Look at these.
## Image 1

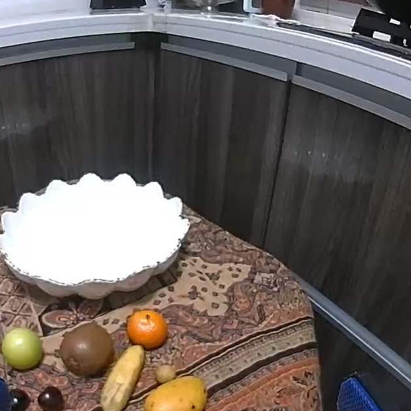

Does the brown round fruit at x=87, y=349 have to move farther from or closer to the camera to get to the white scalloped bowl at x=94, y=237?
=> Farther.
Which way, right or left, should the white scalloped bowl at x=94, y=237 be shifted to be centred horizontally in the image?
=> Right.
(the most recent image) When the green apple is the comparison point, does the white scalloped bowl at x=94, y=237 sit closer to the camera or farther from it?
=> Farther.
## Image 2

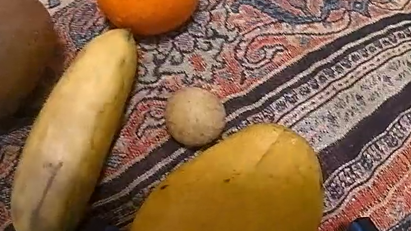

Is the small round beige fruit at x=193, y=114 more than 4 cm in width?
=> No.
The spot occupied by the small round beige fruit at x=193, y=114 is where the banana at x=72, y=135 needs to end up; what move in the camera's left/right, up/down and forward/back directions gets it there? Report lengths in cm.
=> Right: 4 cm, up: 1 cm, forward: 2 cm.
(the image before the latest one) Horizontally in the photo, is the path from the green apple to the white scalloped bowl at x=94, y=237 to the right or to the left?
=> Right.
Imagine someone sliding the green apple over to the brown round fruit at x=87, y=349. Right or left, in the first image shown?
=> Right.
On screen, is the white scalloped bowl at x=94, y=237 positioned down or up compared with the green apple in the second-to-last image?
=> Up.
